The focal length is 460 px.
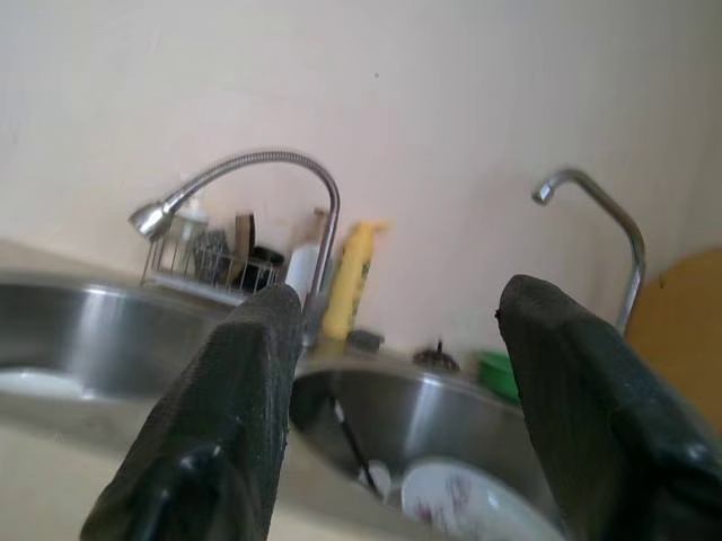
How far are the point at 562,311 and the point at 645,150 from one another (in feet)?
3.04

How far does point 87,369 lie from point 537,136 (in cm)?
81.7

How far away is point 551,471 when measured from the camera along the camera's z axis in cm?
7.8

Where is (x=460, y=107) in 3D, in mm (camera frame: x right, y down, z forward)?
(178, -283, 821)

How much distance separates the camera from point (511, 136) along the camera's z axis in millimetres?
826

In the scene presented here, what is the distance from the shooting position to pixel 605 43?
0.84 metres

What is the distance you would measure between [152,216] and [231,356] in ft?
1.68

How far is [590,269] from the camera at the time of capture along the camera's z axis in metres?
0.81

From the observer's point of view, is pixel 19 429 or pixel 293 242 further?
pixel 293 242

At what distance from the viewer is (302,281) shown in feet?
2.35

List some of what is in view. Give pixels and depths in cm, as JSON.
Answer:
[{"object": "dark utensil", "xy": [357, 451], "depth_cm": 58.7}]

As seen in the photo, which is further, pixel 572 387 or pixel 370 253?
pixel 370 253

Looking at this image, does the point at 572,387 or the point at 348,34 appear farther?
the point at 348,34

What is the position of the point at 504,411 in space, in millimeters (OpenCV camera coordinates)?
(201, 206, 642)

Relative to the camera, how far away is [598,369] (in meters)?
0.06

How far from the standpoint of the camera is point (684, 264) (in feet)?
2.50

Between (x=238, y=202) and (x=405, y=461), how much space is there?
497 mm

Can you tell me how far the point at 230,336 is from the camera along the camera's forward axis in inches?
2.82
